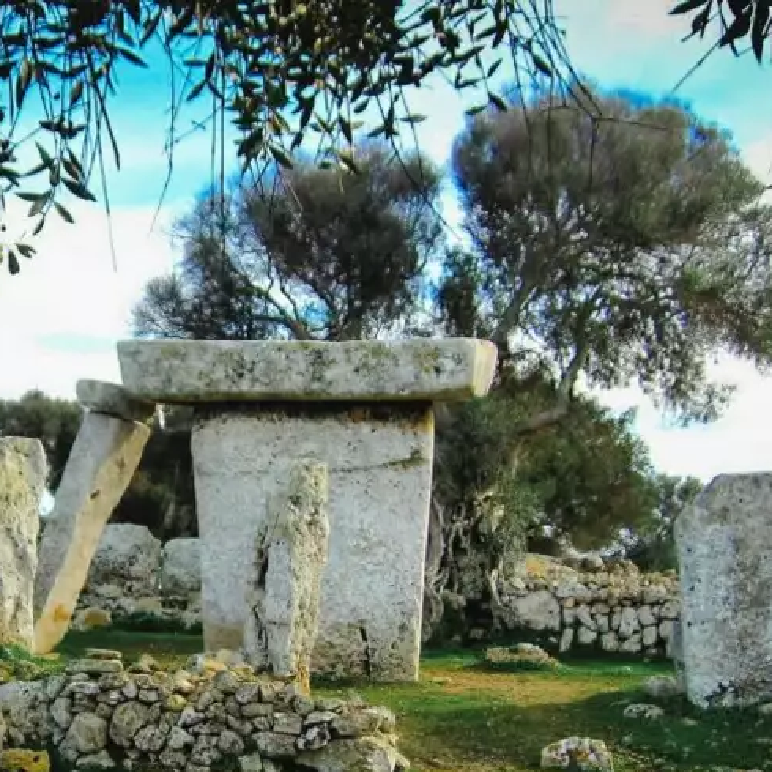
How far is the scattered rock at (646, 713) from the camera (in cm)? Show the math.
Edge pixels: (623, 710), (664, 714)
Real size ≈ 31.0 cm
Size in pixels = sqrt((664 - 623)^2 + (714 - 710)^2) = 41 px
Focal length ≈ 1600 px
Distance from the camera = focal length * real size / size in pixels = 1600 * 31.0 / 41 = 1209.8 cm
